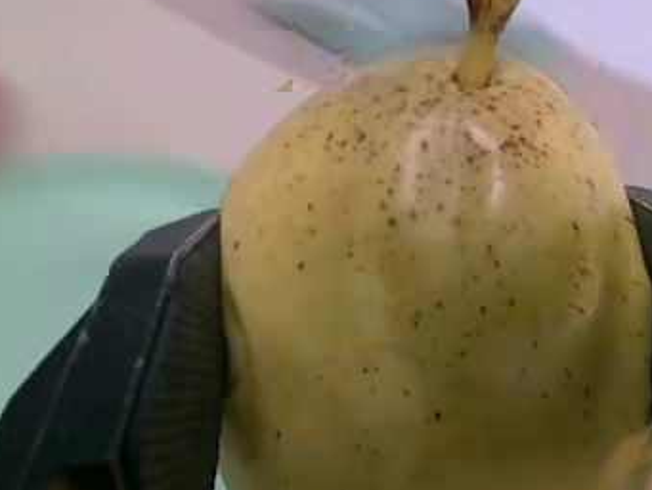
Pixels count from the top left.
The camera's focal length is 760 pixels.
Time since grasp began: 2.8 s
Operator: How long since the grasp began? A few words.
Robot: 2.8 seconds
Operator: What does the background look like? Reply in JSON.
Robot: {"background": "blurred, pale pinkish with mint-green areas"}
Operator: Less than 15cm from the camera: is that where the yellow pear at (440, 320) is? (Y/N)
Robot: Y
Operator: Kindly provide the distance between the yellow pear at (440, 320) and the point at (402, 31). (Unit: centimetres) A rough figure will do.
Robot: 42cm
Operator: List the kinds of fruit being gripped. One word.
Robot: Pear
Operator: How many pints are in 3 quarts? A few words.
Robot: 6 pints
Operator: Work out how far the point at (398, 201) is from the camera's viewpoint. (Unit: centimetres) A rough figure will do.
Robot: 8cm
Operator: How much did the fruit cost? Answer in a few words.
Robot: Can't tell from the photo.
